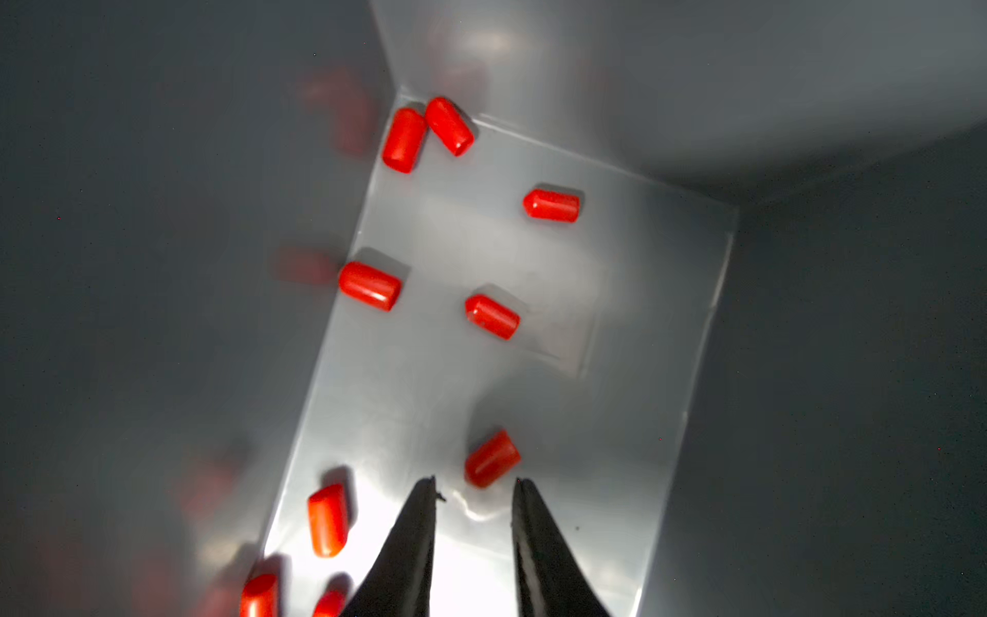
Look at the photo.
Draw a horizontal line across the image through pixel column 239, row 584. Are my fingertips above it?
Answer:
yes
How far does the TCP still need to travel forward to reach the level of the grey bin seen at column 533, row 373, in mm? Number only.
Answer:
33
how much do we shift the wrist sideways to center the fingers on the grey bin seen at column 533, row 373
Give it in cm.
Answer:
right 1.8
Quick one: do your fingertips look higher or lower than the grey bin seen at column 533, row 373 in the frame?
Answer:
lower
